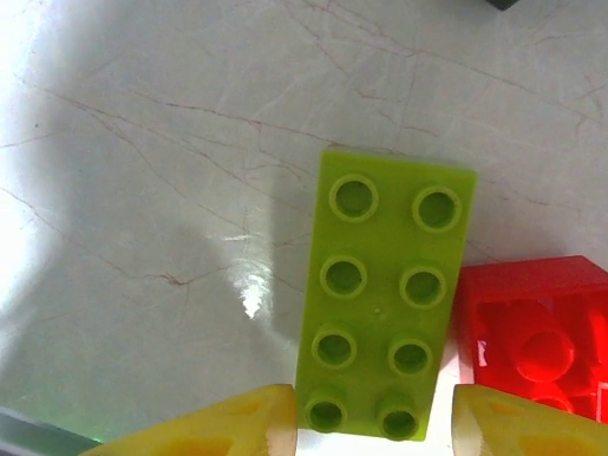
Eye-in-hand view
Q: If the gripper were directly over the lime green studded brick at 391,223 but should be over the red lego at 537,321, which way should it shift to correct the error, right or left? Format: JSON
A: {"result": "right"}
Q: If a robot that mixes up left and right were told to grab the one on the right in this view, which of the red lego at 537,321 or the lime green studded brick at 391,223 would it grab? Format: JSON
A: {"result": "the lime green studded brick"}
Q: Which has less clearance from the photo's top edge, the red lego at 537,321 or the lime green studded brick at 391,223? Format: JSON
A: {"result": "the lime green studded brick"}
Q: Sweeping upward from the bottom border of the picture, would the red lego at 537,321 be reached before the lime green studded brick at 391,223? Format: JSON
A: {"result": "yes"}
